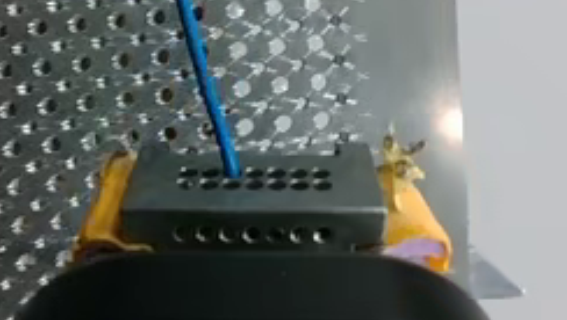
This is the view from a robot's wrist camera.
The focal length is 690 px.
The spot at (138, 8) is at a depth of 350 mm.
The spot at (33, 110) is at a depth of 353 mm.
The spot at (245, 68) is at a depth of 357 mm.
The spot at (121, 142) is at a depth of 358 mm.
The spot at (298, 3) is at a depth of 355 mm.
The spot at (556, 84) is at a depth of 378 mm.
